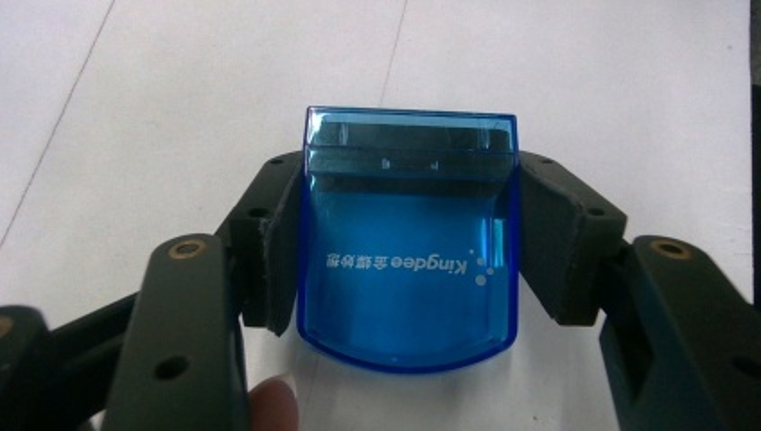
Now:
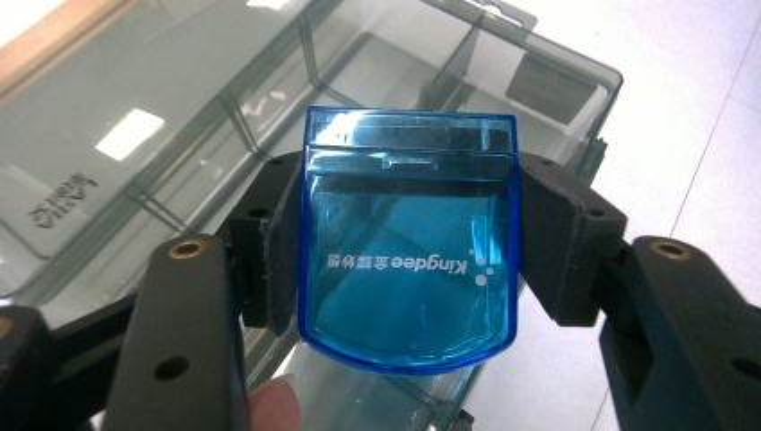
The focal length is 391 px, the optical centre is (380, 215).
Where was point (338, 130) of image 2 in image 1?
moved
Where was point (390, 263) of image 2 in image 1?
moved
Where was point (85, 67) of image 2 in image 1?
out of view
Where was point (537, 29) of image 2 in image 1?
out of view
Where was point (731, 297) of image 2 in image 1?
on the gripper
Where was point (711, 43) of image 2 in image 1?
out of view
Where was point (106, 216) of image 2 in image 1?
out of view
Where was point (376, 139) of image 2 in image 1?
moved
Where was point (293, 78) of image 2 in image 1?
out of view
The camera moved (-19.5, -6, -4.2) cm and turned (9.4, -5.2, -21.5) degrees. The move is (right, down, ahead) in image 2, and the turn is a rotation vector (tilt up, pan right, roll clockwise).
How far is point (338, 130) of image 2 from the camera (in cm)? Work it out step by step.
In image 1: it moved, so can't triangulate
Estimated depth ≈ 8.8 cm
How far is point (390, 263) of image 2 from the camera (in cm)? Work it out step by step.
In image 1: it moved, so can't triangulate
Estimated depth ≈ 8.0 cm
